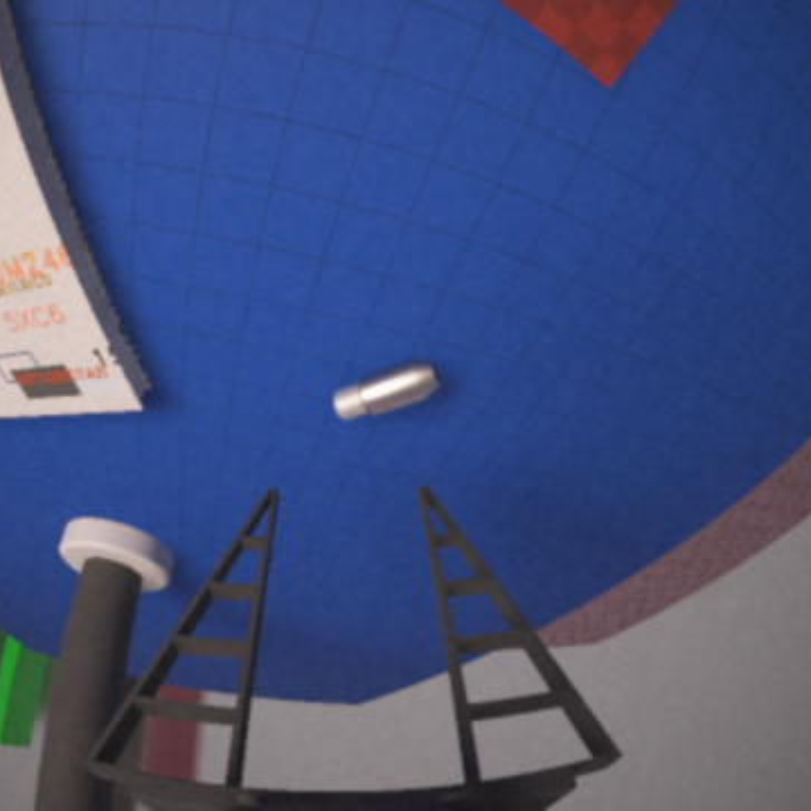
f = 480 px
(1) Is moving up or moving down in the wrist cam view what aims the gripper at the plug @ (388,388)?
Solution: Up
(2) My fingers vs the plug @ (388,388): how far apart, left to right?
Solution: Right: 1.6 cm
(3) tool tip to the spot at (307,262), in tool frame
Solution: Left: 1.4 cm, up: 7.3 cm, forward: 3.2 cm
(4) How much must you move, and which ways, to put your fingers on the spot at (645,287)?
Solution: Right: 11.7 cm, up: 7.1 cm, forward: 3.1 cm
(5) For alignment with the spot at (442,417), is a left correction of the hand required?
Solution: No
